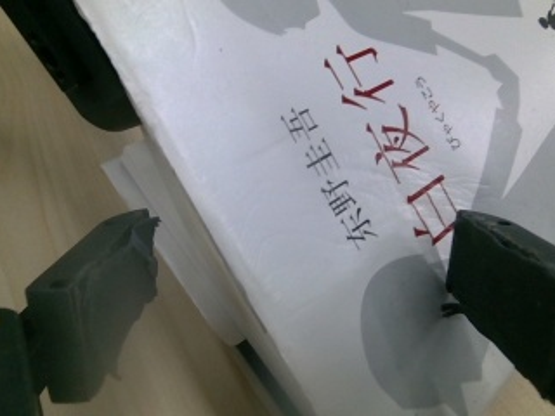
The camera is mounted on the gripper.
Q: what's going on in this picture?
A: a white book with red and black east asian characters and grey silhouettes on its cover sits at an angle between dark gripper fingers.
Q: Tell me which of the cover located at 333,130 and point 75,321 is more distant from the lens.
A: the cover located at 333,130
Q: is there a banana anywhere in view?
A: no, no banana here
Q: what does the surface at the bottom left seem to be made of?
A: it looks like light brown wood or a wood-look laminate.
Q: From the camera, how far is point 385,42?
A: approximately 11.1 centimeters
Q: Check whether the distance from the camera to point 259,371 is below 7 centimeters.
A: no
